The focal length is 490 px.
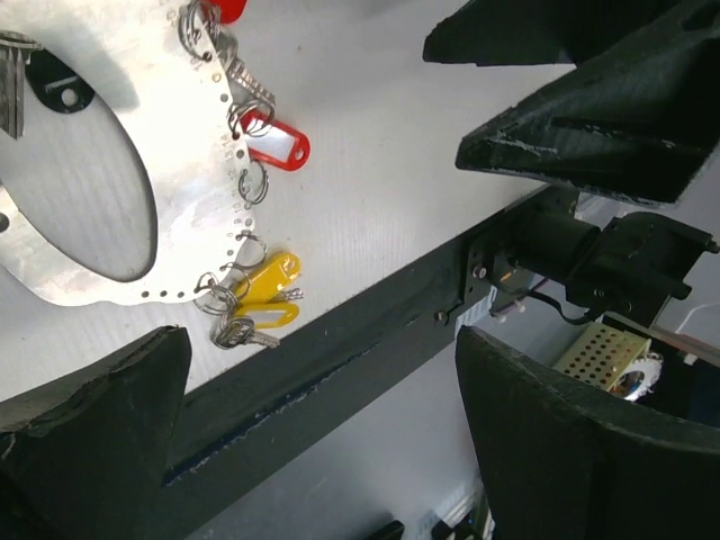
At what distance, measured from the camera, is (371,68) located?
0.287 meters

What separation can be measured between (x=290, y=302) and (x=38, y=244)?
15.2 cm

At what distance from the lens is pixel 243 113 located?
0.234m

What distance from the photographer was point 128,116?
0.195 meters

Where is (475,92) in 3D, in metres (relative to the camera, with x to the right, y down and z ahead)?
(0.084, -0.130, 0.365)

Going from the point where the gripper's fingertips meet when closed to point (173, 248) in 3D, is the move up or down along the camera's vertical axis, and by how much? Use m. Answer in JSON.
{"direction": "up", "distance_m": 0.031}

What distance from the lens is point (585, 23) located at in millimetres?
235

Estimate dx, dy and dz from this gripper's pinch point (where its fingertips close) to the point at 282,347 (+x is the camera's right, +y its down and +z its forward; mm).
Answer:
(-40, 32, 177)

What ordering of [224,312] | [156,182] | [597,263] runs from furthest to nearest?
[597,263] > [224,312] > [156,182]

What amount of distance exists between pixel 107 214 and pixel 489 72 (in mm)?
287

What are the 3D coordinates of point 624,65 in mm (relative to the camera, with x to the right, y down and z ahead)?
(87, -67, 166)

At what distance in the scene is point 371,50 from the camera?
282mm

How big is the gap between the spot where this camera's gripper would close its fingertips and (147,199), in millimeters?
123

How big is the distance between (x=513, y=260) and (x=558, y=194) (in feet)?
0.313

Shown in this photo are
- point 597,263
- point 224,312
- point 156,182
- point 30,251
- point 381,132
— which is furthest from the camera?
point 597,263

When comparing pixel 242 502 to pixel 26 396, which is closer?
pixel 26 396

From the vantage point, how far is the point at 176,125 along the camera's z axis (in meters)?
0.210

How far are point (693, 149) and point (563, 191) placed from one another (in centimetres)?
35.9

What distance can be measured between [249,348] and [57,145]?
16.1cm

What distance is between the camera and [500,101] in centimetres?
39.1

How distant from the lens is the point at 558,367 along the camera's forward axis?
2.472ft

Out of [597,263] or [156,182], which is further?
[597,263]

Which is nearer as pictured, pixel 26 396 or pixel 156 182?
pixel 26 396

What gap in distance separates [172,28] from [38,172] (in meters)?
0.080

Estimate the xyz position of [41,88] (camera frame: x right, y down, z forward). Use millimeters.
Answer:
(-119, -68, 173)

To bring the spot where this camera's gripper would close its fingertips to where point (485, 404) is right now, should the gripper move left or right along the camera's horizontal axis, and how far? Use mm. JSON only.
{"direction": "right", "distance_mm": 43}

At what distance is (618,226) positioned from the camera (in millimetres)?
430
